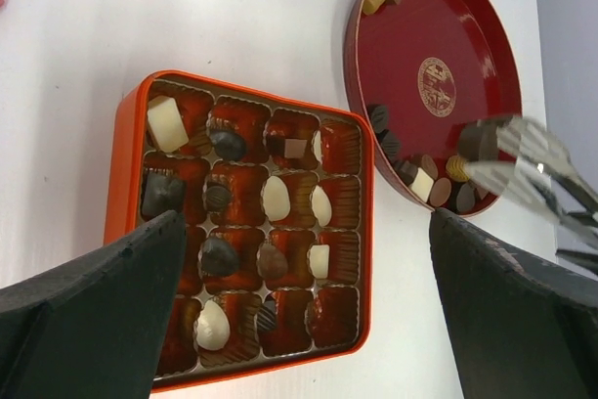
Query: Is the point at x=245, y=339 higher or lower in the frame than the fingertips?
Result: lower
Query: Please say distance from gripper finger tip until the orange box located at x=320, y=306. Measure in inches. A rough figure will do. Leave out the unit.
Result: 8
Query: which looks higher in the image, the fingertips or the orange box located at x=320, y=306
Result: the fingertips
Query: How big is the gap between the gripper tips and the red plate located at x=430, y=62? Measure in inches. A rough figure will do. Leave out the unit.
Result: 15
